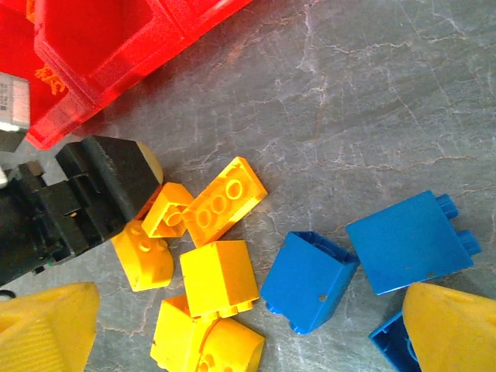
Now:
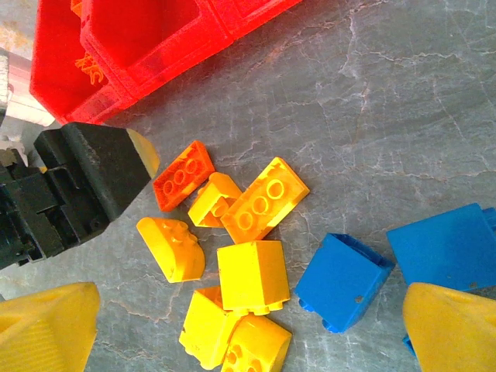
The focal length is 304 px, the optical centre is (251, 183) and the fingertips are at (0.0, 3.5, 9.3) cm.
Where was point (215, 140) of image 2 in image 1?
[181, 144]
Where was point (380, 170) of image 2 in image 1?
[342, 163]
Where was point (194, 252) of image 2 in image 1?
[163, 259]
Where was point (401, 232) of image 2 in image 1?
[360, 225]
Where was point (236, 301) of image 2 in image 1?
[202, 306]
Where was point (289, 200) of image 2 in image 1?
[248, 199]
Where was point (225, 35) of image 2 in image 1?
[181, 35]
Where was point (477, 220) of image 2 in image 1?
[432, 207]
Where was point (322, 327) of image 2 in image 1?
[290, 329]
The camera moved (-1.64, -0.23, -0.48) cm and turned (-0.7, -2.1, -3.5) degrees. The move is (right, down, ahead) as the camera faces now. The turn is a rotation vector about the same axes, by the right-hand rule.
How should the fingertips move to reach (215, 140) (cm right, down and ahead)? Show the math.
Match in image 1: (181, 144)
Lens distortion: small
With the camera's turn undone = (181, 144) rotated by (0.7, 2.1, 3.5) degrees = (195, 137)
Parallax in x = 195 − 215 = -20 px
Pixels from centre = 195 − 251 = -56 px
Depth = (focal length × move right − pixels from centre × move ahead) ÷ parallax = (304 × (-1.64) − (-56) × (-0.48)) ÷ (-20) = (-498.56 − 26.88) ÷ (-20) = -525.44 ÷ (-20) = 26.3 cm
Right of the camera = (x − centre x) × depth ÷ focal length = (215 − 251) × 26.3 ÷ 304 = -3.1 cm
Down from the camera = (y − centre y) × depth ÷ focal length = (140 − 183) × 26.3 ÷ 304 = -3.7 cm
Offset = (right, down, depth) − fingertips = (-3.1, -3.7, 26.3) − (0.0, 3.5, 9.3) = (-3.1, -7.2, 17.0) cm
Would the fingertips close on that exact spot? no
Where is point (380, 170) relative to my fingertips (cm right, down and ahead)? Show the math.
Match in image 1: (342, 163)
Lens distortion: small
With the camera's turn undone = (342, 163) rotated by (0.7, 2.1, 3.5) degrees = (356, 165)
Parallax in x = 356 − 380 = -24 px
Pixels from centre = 356 − 251 = 105 px
Depth = (focal length × move right − pixels from centre × move ahead) ÷ parallax = (304 × (-1.64) − 105 × (-0.48)) ÷ (-24) = (-498.56 − (-50.4)) ÷ (-24) = -448.16 ÷ (-24) = 18.7 cm
Right of the camera = (x − centre x) × depth ÷ focal length = (380 − 251) × 18.7 ÷ 304 = 7.9 cm
Down from the camera = (y − centre y) × depth ÷ focal length = (170 − 183) × 18.7 ÷ 304 = -0.8 cm
Offset = (right, down, depth) − fingertips = (7.9, -0.8, 18.7) − (0.0, 3.5, 9.3) = (7.9, -4.3, 9.4) cm
Would the fingertips close on that exact spot? no
